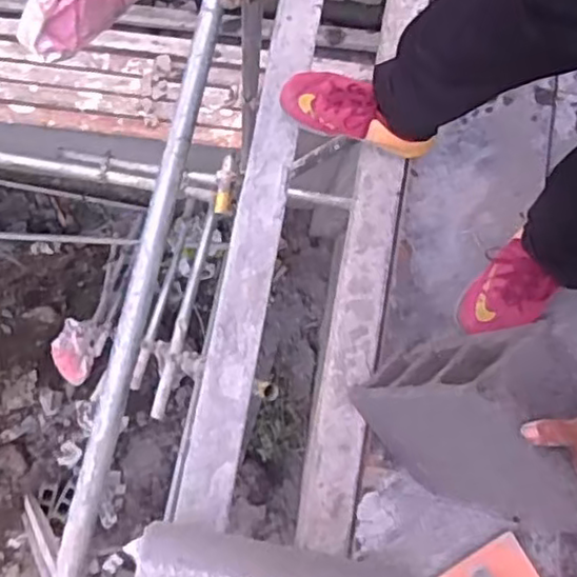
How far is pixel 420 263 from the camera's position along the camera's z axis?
1.250 metres

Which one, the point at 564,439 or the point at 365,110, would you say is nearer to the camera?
the point at 564,439

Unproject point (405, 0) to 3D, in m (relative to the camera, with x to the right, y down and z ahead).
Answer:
(0.232, -0.564, 1.264)

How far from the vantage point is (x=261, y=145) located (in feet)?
3.934

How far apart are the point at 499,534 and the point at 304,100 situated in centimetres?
78.9

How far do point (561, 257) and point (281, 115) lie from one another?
521 mm

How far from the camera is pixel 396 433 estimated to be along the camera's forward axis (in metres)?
1.088

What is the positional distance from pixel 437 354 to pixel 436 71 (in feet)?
1.364

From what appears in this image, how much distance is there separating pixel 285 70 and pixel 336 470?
27.16 inches

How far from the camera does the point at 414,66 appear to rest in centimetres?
92.1

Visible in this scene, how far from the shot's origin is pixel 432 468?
1077 mm

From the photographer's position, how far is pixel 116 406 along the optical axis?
127.7 cm

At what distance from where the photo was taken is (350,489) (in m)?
1.198

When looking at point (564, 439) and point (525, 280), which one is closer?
point (564, 439)

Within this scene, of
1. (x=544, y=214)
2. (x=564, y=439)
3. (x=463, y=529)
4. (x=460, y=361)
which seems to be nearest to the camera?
(x=564, y=439)

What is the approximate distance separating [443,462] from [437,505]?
0.236 metres

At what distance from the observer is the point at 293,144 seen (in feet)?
3.890

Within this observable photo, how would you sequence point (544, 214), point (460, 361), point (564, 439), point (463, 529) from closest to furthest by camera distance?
point (564, 439), point (460, 361), point (544, 214), point (463, 529)

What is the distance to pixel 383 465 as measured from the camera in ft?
3.963

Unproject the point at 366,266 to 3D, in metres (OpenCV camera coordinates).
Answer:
(0.137, -0.044, 1.214)

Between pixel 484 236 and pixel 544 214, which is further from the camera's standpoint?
pixel 484 236

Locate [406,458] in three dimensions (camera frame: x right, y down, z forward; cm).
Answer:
(18.5, 25.6, 115.0)

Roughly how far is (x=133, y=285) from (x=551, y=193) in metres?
0.747
